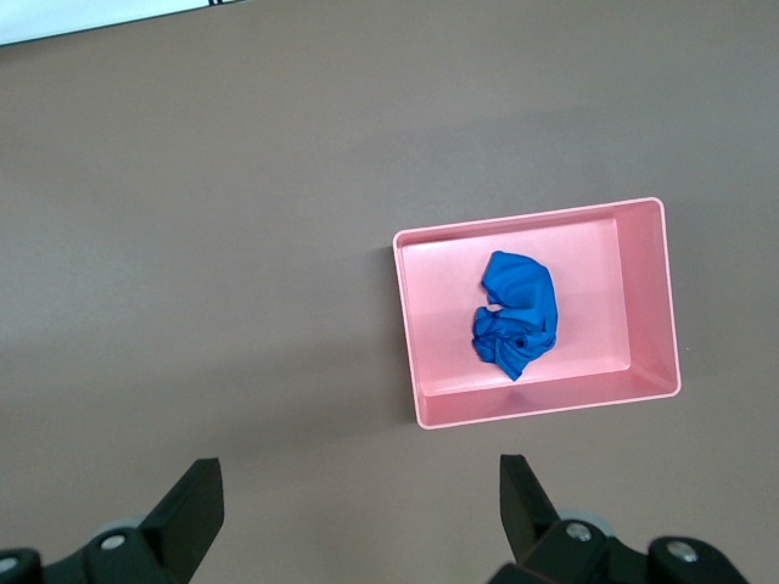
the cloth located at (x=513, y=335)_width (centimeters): 10.6
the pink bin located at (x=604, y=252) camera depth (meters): 0.653
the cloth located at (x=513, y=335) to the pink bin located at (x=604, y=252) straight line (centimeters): 17.8
